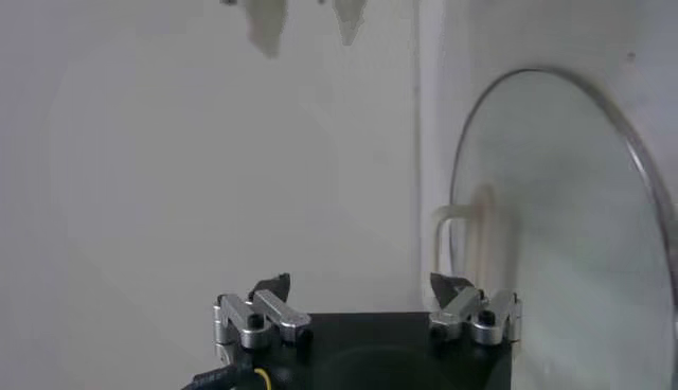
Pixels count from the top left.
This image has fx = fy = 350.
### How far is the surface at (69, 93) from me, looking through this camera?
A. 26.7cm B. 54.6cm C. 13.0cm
B. 54.6cm

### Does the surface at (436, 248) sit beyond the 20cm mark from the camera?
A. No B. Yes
B. Yes

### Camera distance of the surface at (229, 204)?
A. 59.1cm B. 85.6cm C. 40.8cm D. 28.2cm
A. 59.1cm

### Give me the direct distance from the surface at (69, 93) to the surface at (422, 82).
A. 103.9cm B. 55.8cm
B. 55.8cm

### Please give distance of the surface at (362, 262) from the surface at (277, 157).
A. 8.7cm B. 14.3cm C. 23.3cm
C. 23.3cm

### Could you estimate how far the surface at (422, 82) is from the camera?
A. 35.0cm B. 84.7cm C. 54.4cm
C. 54.4cm

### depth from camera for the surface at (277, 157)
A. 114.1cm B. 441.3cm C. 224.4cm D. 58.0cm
D. 58.0cm

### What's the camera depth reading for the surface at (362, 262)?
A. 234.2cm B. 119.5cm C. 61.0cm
C. 61.0cm

